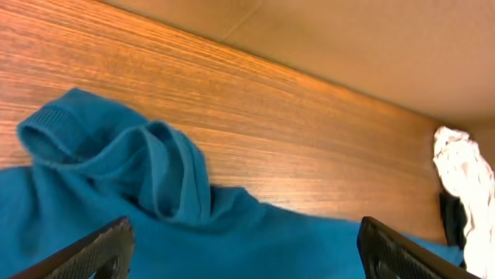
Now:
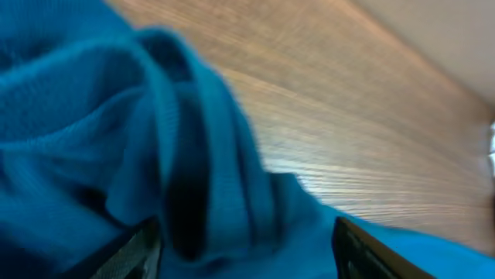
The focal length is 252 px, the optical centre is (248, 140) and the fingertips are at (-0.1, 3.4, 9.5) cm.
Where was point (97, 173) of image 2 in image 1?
[134, 190]
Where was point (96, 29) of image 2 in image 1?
[130, 124]
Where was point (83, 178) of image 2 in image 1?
[127, 190]
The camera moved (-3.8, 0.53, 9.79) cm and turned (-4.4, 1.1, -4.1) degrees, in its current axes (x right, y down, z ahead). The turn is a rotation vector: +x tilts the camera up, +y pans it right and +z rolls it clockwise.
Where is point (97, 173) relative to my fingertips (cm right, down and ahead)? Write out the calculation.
In image 1: (134, 190)
Lens distortion: small
Without the rotation = (134, 190) rotated by (4.4, -1.1, 4.1) degrees = (127, 162)
Shift in x = 127 − 97 = 30 px
Pixels from centre = 127 − 248 = -121 px
Depth = (focal length × move right − pixels from centre × move ahead) / shift = (252 × (-3.8) − (-121) × 9.79) / 30 = (-957.6 − (-1184.59)) / 30 = 226.99 / 30 = 7.6 cm
Right of the camera = (x − centre x) × depth / focal length = (97 − 248) × 7.6 / 252 = -4.6 cm
Down from the camera = (y − centre y) × depth / focal length = (173 − 140) × 7.6 / 252 = 1.0 cm
From the fingertips = (right, down, depth) − fingertips = (-4.6, 1.0, 7.6) − (-0.1, 3.4, 9.5) = (-4.5, -2.4, -1.9) cm
Between the fingers? no
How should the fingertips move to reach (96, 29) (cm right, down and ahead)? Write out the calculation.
In image 1: (130, 124)
Lens distortion: small
Without the rotation = (130, 124) rotated by (4.4, -1.1, 4.1) degrees = (125, 95)
Shift in y = 95 − 29 = 66 px
Pixels from centre = 95 − 140 = -45 px
Depth = (focal length × move down − pixels from centre × move ahead) / shift = (252 × 0.53 − (-45) × 9.79) / 66 = (133.56 − (-440.55)) / 66 = 574.11 / 66 = 8.7 cm
Right of the camera = (x − centre x) × depth / focal length = (96 − 248) × 8.7 / 252 = -5.2 cm
Down from the camera = (y − centre y) × depth / focal length = (29 − 140) × 8.7 / 252 = -3.8 cm
From the fingertips = (right, down, depth) − fingertips = (-5.2, -3.8, 8.7) − (-0.1, 3.4, 9.5) = (-5.1, -7.2, -0.8) cm
Between the fingers? no
